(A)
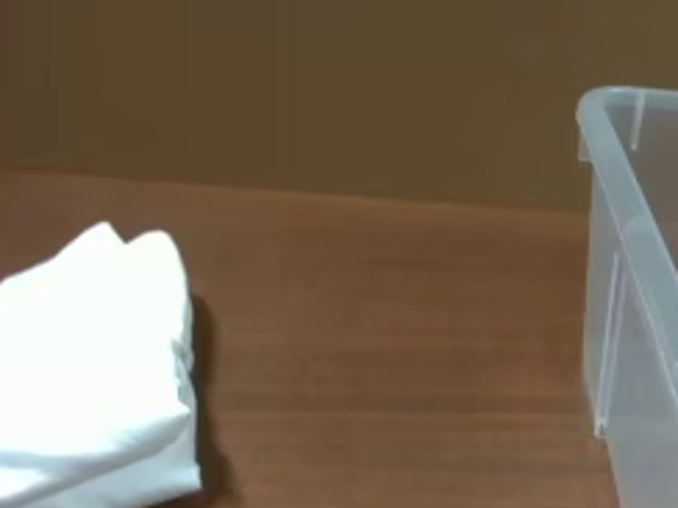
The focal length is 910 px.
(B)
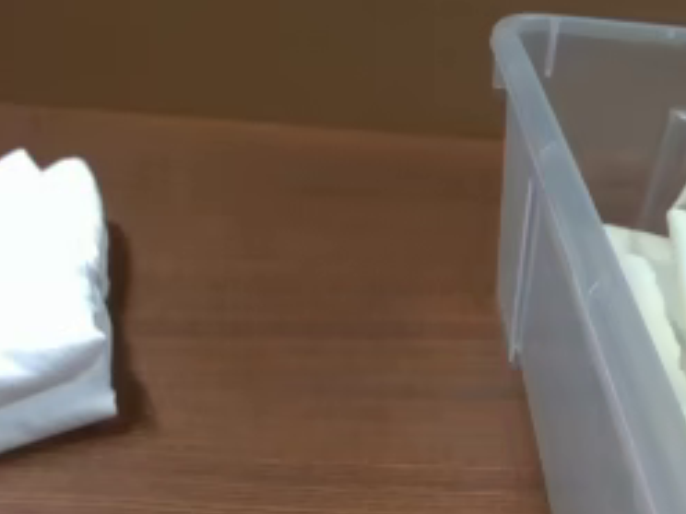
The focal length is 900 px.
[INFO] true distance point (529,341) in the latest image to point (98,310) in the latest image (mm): 168
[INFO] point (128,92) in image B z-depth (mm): 594
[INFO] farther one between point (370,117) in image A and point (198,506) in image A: point (370,117) in image A
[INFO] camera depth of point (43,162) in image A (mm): 627
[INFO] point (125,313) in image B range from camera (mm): 416
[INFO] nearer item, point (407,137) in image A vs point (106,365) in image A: point (106,365) in image A
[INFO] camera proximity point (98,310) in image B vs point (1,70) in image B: point (98,310) in image B
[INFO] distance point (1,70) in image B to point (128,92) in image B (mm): 77
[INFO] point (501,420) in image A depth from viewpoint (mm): 394
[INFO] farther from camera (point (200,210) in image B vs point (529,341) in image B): point (200,210) in image B
